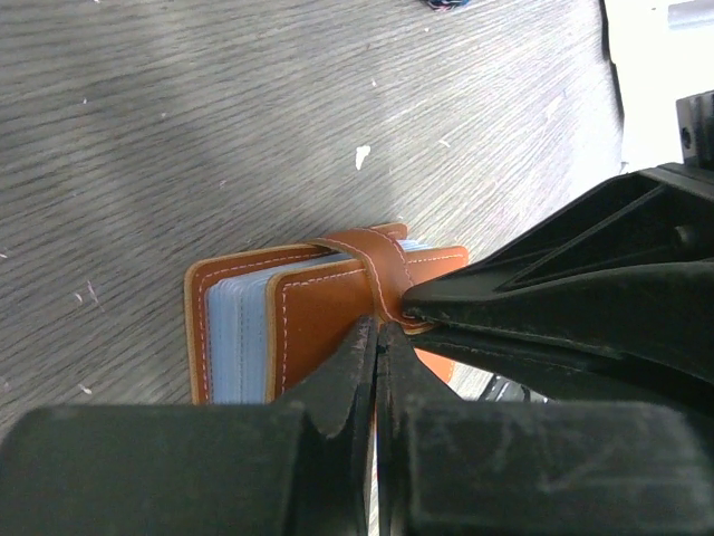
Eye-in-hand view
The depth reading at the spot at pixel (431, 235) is 23.1 centimeters.
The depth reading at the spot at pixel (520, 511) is 2.9 centimeters.
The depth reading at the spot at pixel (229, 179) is 13.6 centimeters.
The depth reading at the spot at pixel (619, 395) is 9.5 centimeters.
